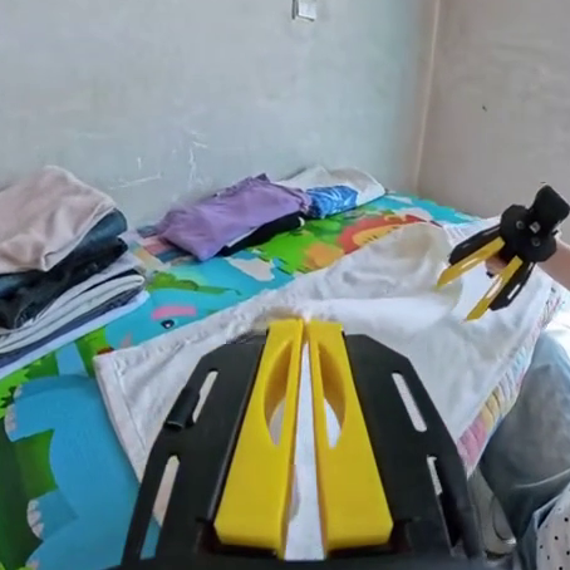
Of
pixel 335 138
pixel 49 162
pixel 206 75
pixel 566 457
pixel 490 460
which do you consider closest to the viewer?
pixel 566 457

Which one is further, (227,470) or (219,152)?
(219,152)

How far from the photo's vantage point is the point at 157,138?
3.239ft

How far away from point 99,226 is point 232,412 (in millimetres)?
664

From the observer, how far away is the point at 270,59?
1102mm

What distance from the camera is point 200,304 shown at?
2.344 feet

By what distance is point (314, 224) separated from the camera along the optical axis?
42.08 inches

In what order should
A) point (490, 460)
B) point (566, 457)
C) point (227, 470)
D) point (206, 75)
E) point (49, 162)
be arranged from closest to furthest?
point (227, 470) → point (566, 457) → point (490, 460) → point (49, 162) → point (206, 75)

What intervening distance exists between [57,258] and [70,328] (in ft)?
0.449

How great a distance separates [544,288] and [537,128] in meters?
1.285

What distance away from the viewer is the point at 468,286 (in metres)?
0.716

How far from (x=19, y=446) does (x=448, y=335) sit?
0.719m

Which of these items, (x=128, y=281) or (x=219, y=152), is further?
(x=219, y=152)

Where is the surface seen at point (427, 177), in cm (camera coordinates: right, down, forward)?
(85.4, -66.5, 200.3)

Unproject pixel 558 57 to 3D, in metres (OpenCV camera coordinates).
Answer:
(1.293, -1.154, 1.204)

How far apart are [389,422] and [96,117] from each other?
105.1 centimetres

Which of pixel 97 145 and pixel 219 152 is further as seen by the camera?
pixel 219 152

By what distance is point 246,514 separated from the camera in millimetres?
61

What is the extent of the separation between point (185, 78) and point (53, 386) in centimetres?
90.3

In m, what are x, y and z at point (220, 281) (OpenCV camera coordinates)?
(-0.145, -0.008, 0.789)

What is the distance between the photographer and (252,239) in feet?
3.068

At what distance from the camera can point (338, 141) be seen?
149.6cm

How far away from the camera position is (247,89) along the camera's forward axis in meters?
1.108
